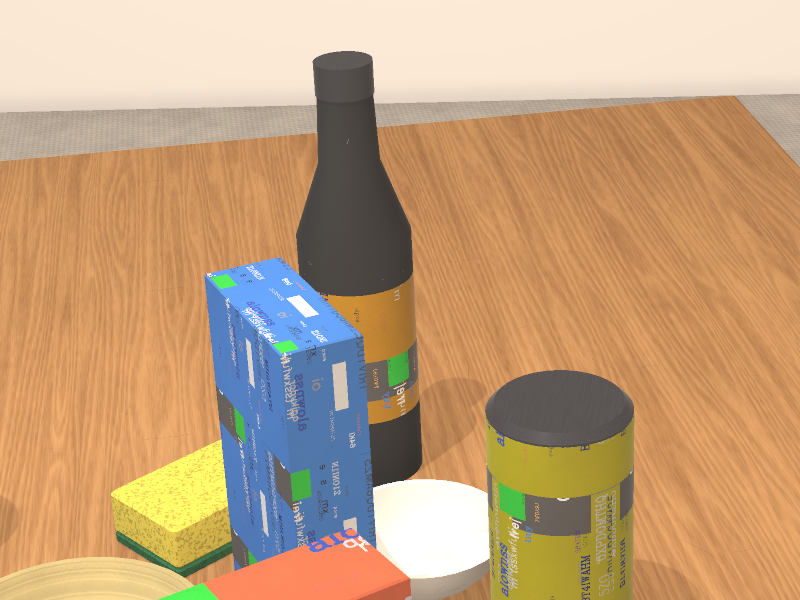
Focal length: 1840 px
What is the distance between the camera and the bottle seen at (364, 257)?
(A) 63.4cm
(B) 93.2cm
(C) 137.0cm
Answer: (B)
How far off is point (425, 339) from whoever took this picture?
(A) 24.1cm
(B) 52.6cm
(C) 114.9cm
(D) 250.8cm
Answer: (C)
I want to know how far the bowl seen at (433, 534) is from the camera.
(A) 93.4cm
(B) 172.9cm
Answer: (A)
